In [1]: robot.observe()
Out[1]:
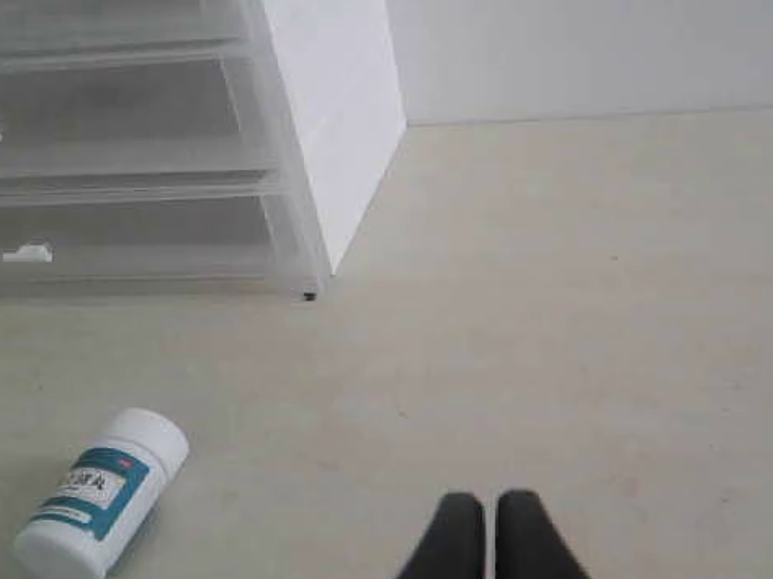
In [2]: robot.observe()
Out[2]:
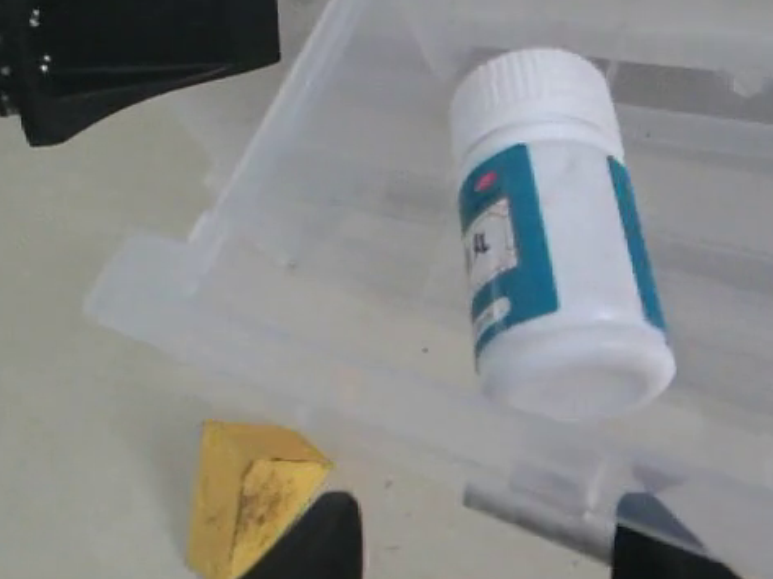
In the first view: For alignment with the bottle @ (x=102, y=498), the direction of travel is left.
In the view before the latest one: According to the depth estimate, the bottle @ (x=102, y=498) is 33.0 centimeters from the camera.
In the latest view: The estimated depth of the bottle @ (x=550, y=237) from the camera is 11.0 centimeters.
